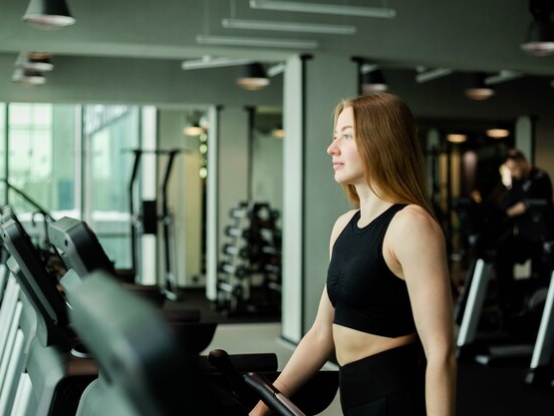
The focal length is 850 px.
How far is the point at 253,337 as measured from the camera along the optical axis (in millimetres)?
7935

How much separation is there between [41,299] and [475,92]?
28.7 ft

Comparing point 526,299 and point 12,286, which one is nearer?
point 12,286

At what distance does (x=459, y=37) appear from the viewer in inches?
299

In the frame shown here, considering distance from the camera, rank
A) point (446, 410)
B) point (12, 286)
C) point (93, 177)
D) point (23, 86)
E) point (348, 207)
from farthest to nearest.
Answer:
point (93, 177)
point (23, 86)
point (348, 207)
point (12, 286)
point (446, 410)

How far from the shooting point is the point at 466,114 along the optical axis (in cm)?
1167

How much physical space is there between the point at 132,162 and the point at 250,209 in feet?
13.2

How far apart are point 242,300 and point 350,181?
860 centimetres

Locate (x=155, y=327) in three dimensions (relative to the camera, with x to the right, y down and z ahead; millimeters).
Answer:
(-85, 84, 599)

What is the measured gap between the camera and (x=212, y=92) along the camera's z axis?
10.6m

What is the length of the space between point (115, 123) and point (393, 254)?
11.9 m

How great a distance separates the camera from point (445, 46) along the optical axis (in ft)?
24.8

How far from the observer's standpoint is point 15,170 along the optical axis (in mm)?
11776

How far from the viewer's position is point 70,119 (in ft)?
40.6

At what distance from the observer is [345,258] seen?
1.82 metres

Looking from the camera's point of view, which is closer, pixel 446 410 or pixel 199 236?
pixel 446 410

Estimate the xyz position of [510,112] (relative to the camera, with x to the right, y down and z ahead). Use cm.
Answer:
(326, -133, 1186)

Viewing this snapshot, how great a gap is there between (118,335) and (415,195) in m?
1.26

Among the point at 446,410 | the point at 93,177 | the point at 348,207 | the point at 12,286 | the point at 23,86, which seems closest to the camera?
the point at 446,410

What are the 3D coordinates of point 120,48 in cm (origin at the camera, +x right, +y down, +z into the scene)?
(-128, -130, 695)

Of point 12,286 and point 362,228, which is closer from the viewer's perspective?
point 362,228

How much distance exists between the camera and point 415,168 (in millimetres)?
1781

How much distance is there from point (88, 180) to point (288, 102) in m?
5.58
